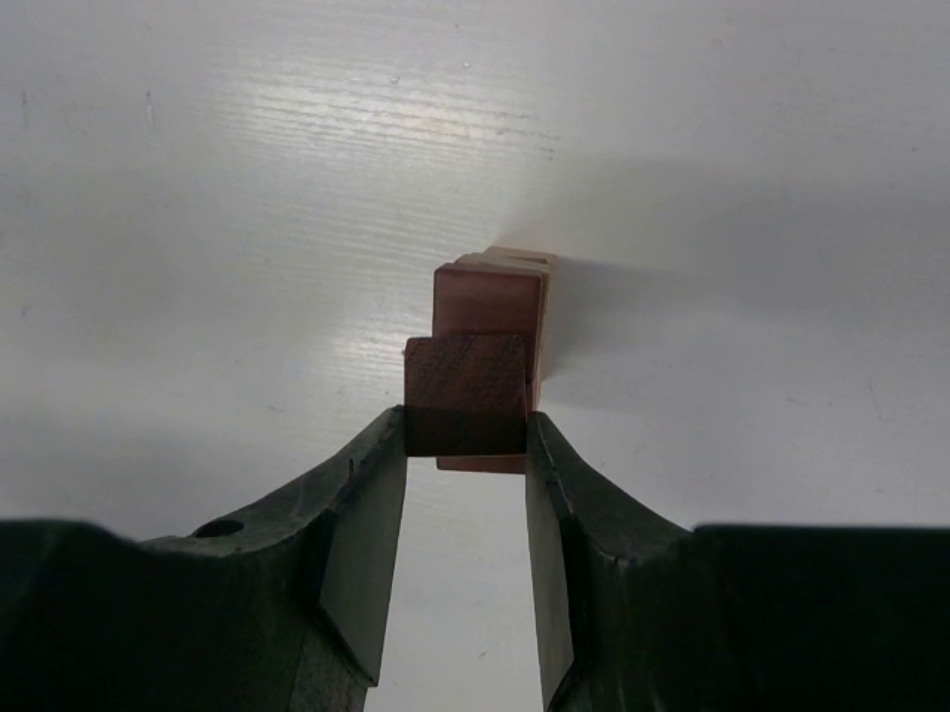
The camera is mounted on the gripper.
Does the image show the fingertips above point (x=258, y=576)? yes
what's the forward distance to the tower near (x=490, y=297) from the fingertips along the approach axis 34 millimeters
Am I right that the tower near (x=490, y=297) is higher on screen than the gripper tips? yes
